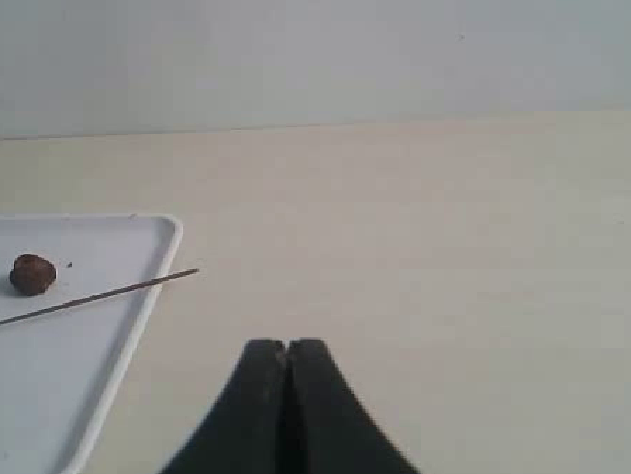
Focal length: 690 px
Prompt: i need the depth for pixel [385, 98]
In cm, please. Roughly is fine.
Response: roughly 66 cm

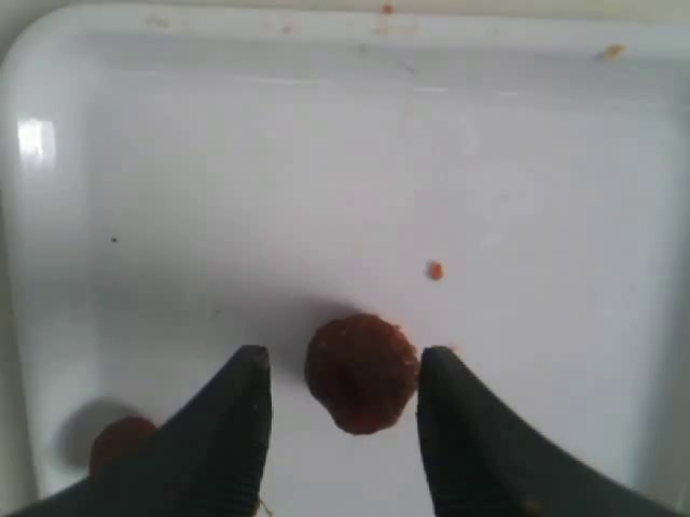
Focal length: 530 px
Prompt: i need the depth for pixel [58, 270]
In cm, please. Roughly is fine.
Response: roughly 16 cm

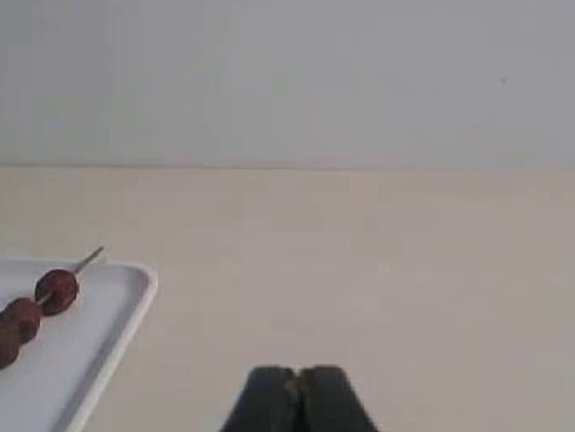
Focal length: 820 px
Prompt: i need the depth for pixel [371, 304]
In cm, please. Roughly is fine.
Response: roughly 52 cm

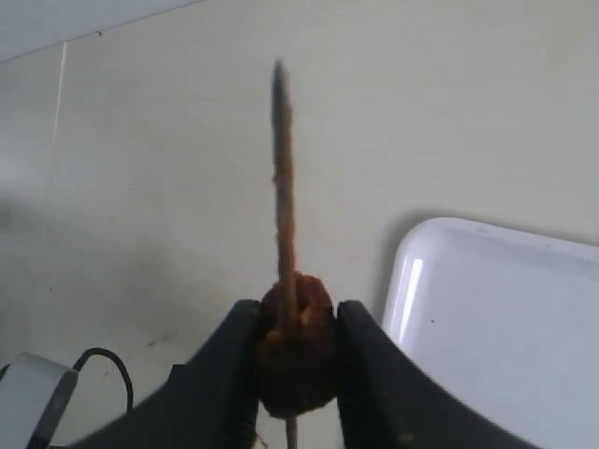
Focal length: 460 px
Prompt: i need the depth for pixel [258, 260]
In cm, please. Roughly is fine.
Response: roughly 38 cm

